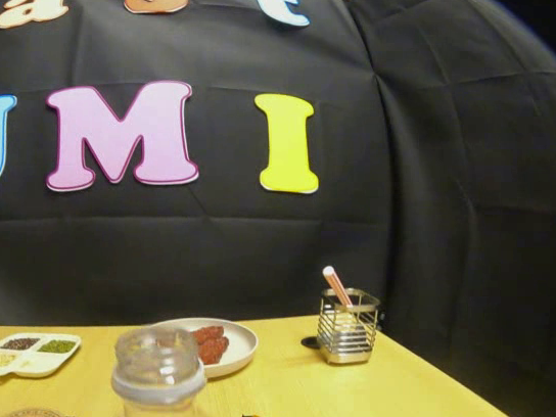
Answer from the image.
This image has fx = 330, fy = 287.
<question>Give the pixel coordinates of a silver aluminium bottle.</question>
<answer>not visible</answer>
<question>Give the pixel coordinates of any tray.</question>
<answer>(29, 354)</answer>
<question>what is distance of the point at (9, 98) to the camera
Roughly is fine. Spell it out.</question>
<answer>fifty-nine centimetres</answer>
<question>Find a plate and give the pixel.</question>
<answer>(224, 345)</answer>
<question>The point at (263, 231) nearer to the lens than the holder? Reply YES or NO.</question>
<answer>NO</answer>
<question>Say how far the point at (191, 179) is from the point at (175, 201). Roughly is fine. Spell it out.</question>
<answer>seven centimetres</answer>
